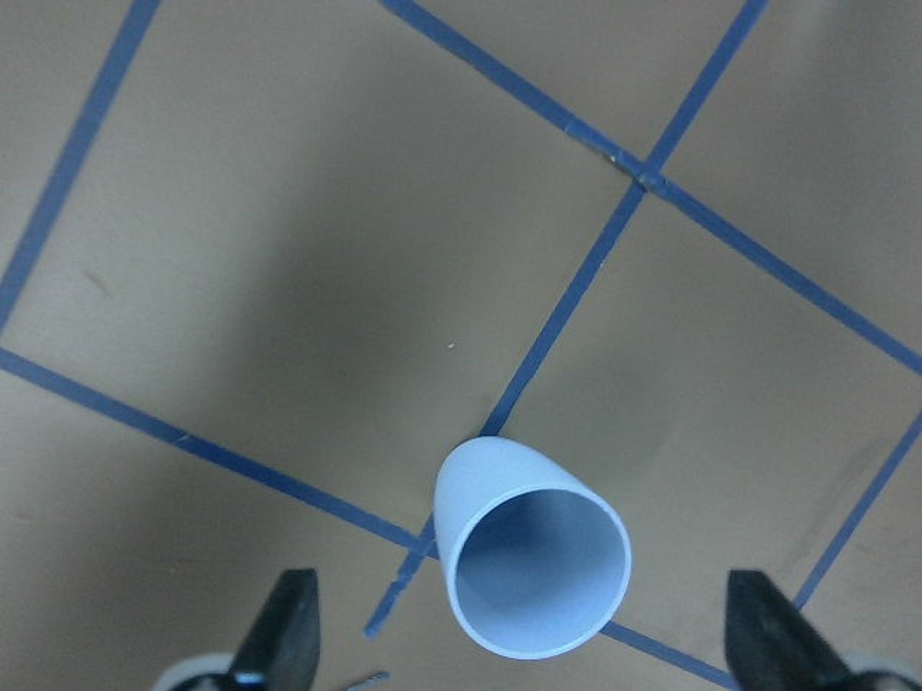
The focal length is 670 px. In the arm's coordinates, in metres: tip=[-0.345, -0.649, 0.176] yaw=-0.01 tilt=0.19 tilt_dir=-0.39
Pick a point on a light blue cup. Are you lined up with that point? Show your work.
Light blue cup: at (533, 546)
Spot straight below the gripper: (422, 386)
Offset right in the picture ≈ 0.054 m
Offset up in the picture ≈ -0.084 m
Picture right, in the arm's axes = (cos(yaw), sin(yaw)) = (cos(-0.01), sin(-0.01)) = (1.000, -0.010)
Picture up, in the arm's axes = (-sin(yaw), cos(yaw)) = (0.010, 1.000)
Move = offset right × picture right + offset up × picture up = 0.054 × (1.000, -0.010) + (-0.084) × (0.010, 1.000) = (0.053, -0.085) m
New position = tip + move = (-0.345, -0.649) + (0.053, -0.085) = (-0.292, -0.734) m
Distance to move = √(0.053² + (-0.085)²) = 0.100 m
Lined up (within 0.02 m)? 0.100 ≥ 0.02, so no
